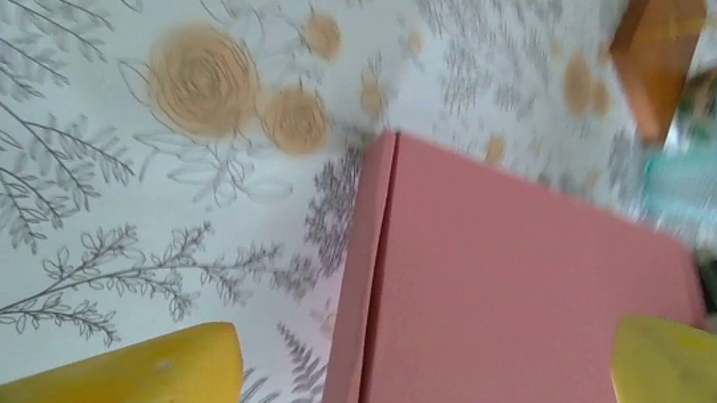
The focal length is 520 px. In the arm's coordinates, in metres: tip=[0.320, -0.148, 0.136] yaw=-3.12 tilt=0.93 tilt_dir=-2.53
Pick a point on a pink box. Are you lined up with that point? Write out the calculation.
Pink box: pixel (490, 286)
Spot straight below the gripper: (158, 262)
Error right in the image: about 0.112 m
Error up in the image: about -0.020 m
Image right, in the arm's axes = (cos(yaw), sin(yaw)) = (cos(-3.12), sin(-3.12)) = (-1.000, -0.022)
Image up, in the arm's axes = (-sin(yaw), cos(yaw)) = (0.022, -1.000)
Move = error right * image right + error up * image up = 0.112 * (-1.000, -0.022) + (-0.020) * (0.022, -1.000) = (-0.112, 0.018) m
Target = tip + move = (0.320, -0.148) + (-0.112, 0.018) = (0.208, -0.130) m
Length of the move = sqrt((-0.112)^2 + 0.018^2) = 0.113 m
Lined up (within 0.02 m)? 0.113 >= 0.02, so no
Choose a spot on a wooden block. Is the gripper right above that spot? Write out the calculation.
Wooden block: pixel (653, 61)
Spot straight below the gripper: (158, 262)
Error right in the image: about 0.422 m
Error up in the image: about 0.120 m
Image right, in the arm's axes = (cos(yaw), sin(yaw)) = (cos(-3.12), sin(-3.12)) = (-1.000, -0.022)
Image up, in the arm's axes = (-sin(yaw), cos(yaw)) = (0.022, -1.000)
Move = error right * image right + error up * image up = 0.422 * (-1.000, -0.022) + 0.120 * (0.022, -1.000) = (-0.419, -0.129) m
Target = tip + move = (0.320, -0.148) + (-0.419, -0.129) = (-0.099, -0.277) m
Length of the move = sqrt((-0.419)^2 + (-0.129)^2) = 0.438 m
Lined up (within 0.02 m)? 0.438 >= 0.02, so no
